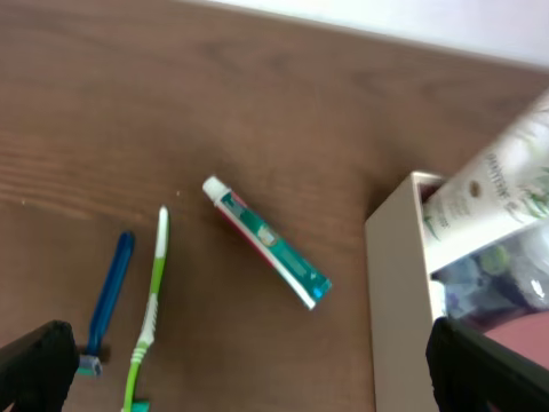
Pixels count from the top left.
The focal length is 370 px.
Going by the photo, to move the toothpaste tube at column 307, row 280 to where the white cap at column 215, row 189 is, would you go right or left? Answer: left
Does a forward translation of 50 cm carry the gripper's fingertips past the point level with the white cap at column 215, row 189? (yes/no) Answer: yes
